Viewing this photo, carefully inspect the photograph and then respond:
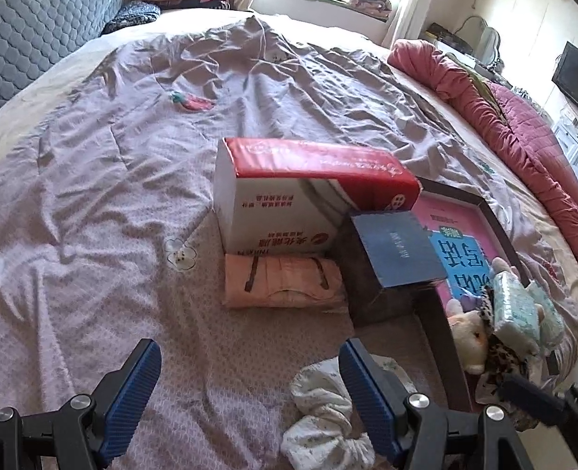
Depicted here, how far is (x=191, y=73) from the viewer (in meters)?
0.453

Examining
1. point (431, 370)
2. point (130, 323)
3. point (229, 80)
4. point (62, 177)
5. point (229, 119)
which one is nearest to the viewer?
point (130, 323)

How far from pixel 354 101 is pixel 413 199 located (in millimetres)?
392

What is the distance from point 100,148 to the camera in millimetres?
285

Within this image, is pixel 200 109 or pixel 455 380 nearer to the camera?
pixel 455 380

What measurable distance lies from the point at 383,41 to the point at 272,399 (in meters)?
3.381

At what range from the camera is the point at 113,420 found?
0.057 meters

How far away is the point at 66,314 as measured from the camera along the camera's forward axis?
156 mm

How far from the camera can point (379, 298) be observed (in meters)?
0.202

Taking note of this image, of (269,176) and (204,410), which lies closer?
(204,410)

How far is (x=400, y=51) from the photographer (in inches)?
39.72

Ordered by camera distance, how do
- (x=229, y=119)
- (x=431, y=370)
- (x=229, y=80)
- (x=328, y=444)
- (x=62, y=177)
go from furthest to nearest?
(x=229, y=80) → (x=229, y=119) → (x=62, y=177) → (x=431, y=370) → (x=328, y=444)

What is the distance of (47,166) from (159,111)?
18.1 cm

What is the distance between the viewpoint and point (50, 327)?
0.145 m

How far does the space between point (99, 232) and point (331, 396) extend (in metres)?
0.227

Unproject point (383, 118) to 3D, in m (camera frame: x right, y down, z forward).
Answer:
(0.205, -0.250, 0.559)

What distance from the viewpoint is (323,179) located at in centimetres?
21.5

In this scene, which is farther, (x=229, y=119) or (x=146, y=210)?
(x=229, y=119)

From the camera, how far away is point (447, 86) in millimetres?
901

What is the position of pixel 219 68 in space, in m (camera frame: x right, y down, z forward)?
(-0.127, -0.340, 0.503)

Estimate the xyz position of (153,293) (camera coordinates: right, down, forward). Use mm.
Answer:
(-99, 42, 192)

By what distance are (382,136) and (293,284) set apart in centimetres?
37.5

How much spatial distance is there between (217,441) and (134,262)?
147mm
